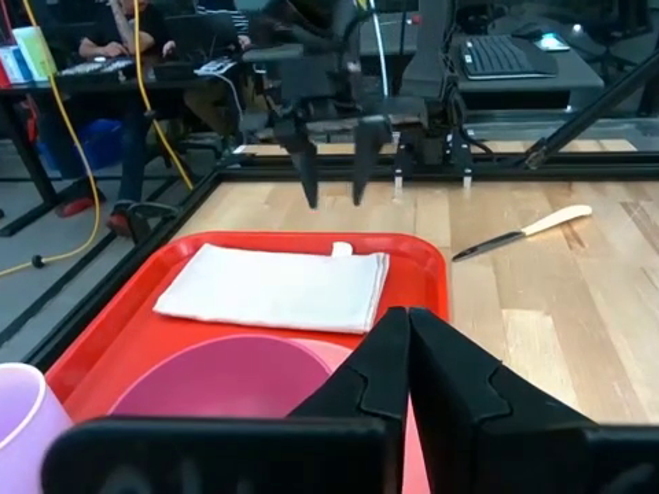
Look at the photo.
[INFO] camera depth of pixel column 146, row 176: 291cm
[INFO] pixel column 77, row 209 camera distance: 275cm
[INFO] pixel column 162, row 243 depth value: 62cm
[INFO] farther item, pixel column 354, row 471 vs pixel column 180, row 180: pixel column 180, row 180
